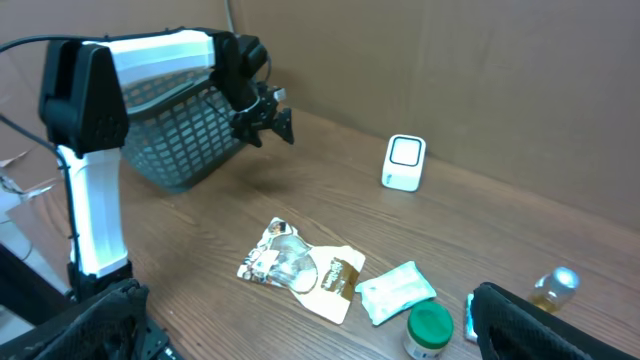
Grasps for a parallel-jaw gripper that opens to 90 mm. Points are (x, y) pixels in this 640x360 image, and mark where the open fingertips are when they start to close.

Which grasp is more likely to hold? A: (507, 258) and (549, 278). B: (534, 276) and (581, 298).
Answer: B

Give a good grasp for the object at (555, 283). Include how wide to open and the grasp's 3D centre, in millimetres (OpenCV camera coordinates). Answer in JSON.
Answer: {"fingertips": [[536, 274], [578, 303]], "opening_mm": 58, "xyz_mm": [347, 159, 466]}

